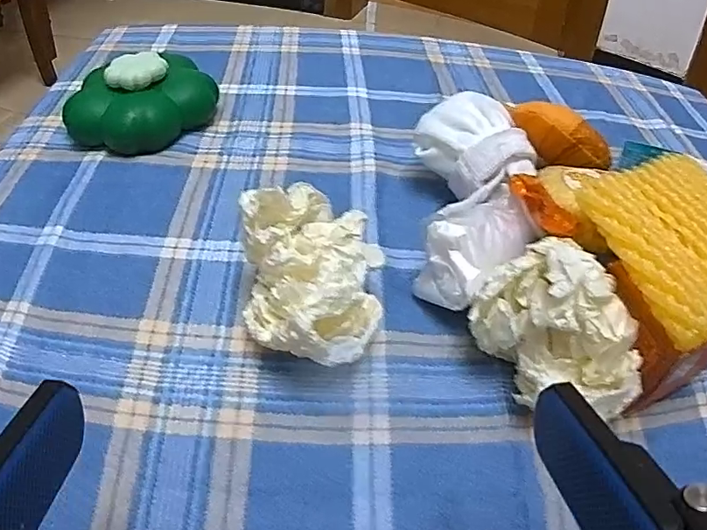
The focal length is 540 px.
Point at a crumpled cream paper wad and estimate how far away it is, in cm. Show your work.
Location: (311, 287)
Opposite edges: (253, 276), (370, 274)
Apparent size = √((370 - 253)² + (276 - 274)²) = 117 px
True size ≈ 4.3 cm
Distance from the camera = focal length · true size / apparent size = 540 · 4.3 / 117 = 19.8 cm
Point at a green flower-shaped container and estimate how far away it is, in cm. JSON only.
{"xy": [141, 108], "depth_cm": 28.5}
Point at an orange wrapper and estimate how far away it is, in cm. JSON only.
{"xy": [570, 134], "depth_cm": 24.1}
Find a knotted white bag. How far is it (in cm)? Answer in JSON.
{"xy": [473, 247], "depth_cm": 20.4}
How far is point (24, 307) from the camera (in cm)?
21.2
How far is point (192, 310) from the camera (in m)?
0.22
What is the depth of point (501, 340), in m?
0.18
